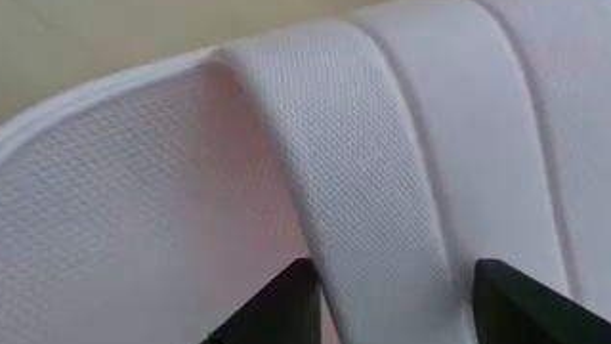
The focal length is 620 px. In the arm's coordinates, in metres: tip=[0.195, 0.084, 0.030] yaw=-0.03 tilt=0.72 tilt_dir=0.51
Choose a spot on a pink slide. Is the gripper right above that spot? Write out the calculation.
Pink slide: at (298, 186)
Spot straight below the gripper: (399, 280)
Error right in the picture: about -0.021 m
Error up in the picture: about 0.016 m
Picture right, in the arm's axes = (cos(yaw), sin(yaw)) = (cos(-0.03), sin(-0.03)) = (1.000, -0.030)
Picture up, in the arm's axes = (-sin(yaw), cos(yaw)) = (0.030, 1.000)
Move = error right * picture right + error up * picture up = -0.021 * (1.000, -0.030) + 0.016 * (0.030, 1.000) = (-0.021, 0.017) m
New position = tip + move = (0.195, 0.084) + (-0.021, 0.017) = (0.174, 0.101) m
Length of the move = sqrt((-0.021)^2 + 0.017^2) = 0.027 m
Lined up (within 0.02 m)? 0.027 >= 0.02, so no
